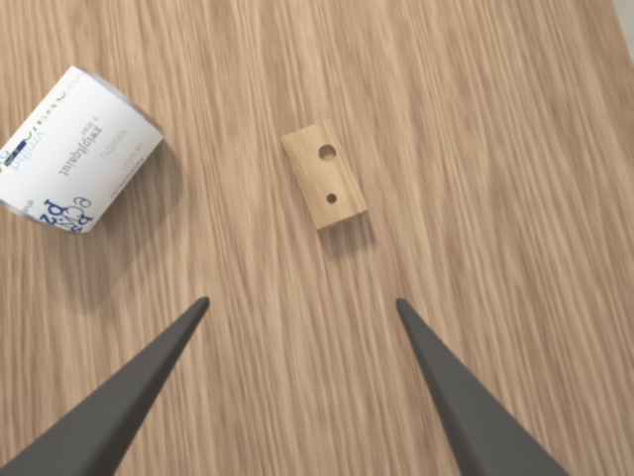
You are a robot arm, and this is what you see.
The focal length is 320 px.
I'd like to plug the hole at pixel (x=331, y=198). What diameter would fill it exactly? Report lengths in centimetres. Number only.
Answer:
0.9
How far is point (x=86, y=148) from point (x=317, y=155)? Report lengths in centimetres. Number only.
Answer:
16.7
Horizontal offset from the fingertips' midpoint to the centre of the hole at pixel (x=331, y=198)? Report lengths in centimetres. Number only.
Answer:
7.5
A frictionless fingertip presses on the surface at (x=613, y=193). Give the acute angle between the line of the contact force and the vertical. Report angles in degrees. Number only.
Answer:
0
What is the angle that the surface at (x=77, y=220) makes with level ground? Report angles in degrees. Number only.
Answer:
81
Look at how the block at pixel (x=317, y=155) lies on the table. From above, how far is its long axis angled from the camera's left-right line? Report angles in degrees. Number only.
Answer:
68
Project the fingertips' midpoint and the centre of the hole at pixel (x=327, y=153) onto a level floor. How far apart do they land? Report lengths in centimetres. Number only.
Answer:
11.2
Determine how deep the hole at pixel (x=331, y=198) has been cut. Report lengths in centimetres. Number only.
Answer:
0.6
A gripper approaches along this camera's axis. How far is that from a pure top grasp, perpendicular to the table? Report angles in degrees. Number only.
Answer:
6
